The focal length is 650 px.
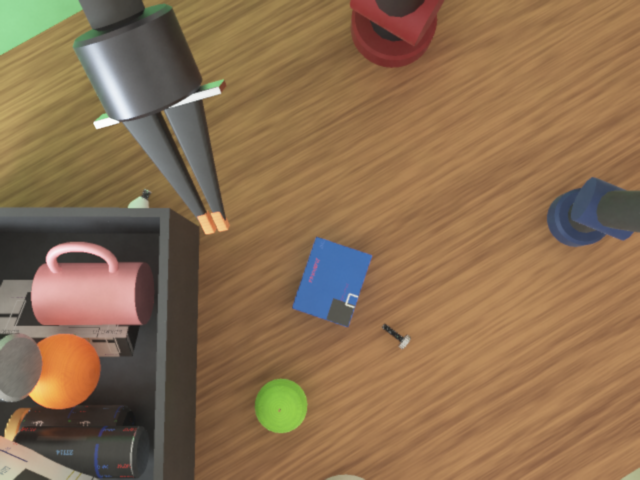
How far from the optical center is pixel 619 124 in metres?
0.845

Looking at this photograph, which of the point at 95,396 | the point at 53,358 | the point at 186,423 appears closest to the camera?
the point at 53,358

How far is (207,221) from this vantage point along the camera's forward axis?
1.837 feet

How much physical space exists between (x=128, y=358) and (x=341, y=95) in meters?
0.430

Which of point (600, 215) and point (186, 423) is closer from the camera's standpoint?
point (600, 215)

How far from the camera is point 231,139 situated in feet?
2.759

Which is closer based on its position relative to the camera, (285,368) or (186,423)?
(186,423)

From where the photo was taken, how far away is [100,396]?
0.807 m

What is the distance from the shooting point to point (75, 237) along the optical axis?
82.5 cm

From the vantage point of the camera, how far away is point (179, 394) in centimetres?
71.2

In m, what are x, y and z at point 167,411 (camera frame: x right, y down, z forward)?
(-0.153, 0.172, 0.655)

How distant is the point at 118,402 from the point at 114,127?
1.143 ft

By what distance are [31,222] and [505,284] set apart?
0.566 m

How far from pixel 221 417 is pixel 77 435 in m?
0.183

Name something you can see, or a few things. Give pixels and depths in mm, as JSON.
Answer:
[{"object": "box", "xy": [332, 281], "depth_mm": 796}]

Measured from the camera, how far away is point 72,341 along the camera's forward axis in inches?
27.40

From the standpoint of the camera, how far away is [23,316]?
0.753 meters

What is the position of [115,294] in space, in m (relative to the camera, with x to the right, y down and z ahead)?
(-0.217, 0.058, 0.693)
